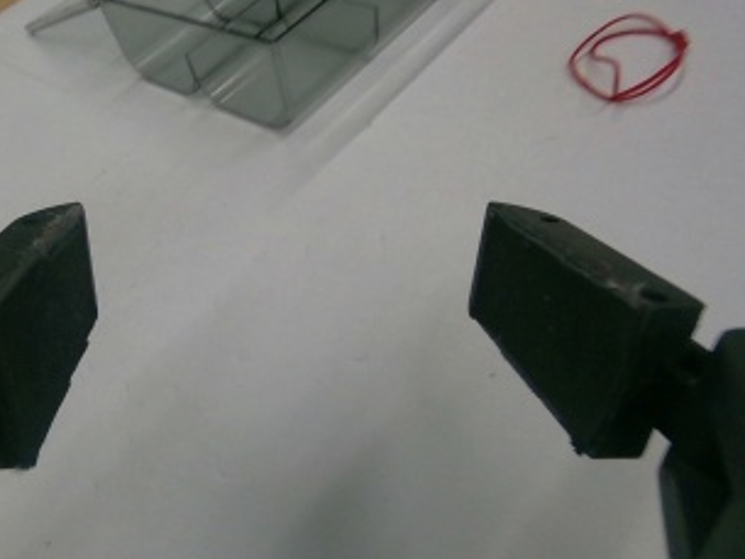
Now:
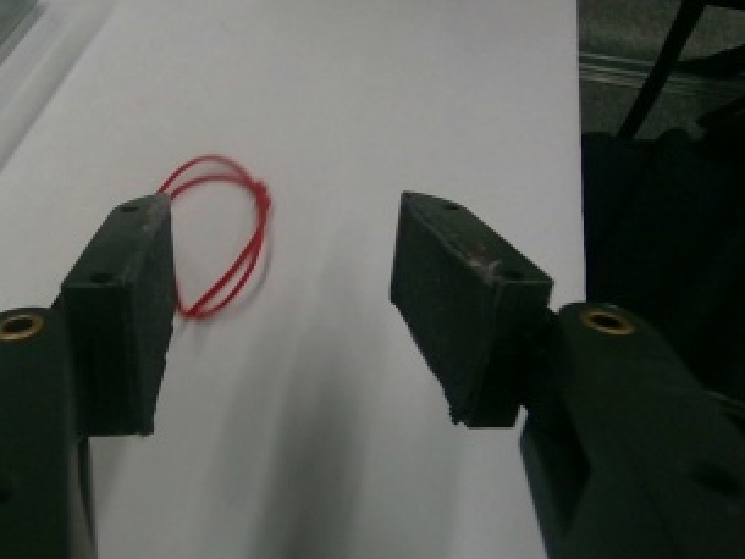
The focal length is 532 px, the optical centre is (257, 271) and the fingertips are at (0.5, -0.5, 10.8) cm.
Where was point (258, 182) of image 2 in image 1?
[678, 31]
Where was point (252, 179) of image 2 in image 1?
[671, 30]
